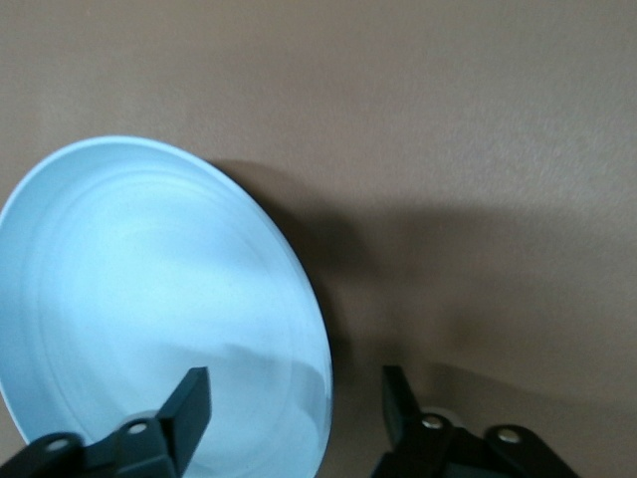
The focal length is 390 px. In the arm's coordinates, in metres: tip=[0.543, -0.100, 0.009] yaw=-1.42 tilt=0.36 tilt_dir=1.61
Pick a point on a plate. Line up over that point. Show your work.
Plate: pixel (144, 273)
Where the gripper would land: (303, 372)
Error right in the picture: about -0.090 m
Error up in the picture: about 0.041 m
Picture right, in the arm's axes = (cos(yaw), sin(yaw)) = (cos(-1.42), sin(-1.42)) = (0.150, -0.989)
Picture up, in the arm's axes = (-sin(yaw), cos(yaw)) = (0.989, 0.150)
Move = error right * picture right + error up * picture up = -0.090 * (0.150, -0.989) + 0.041 * (0.989, 0.150) = (0.027, 0.095) m
Target = tip + move = (0.543, -0.100) + (0.027, 0.095) = (0.570, -0.005) m
Length of the move = sqrt(0.027^2 + 0.095^2) = 0.099 m
Lined up before moving (within 0.02 m)? 0.099 >= 0.02, so no
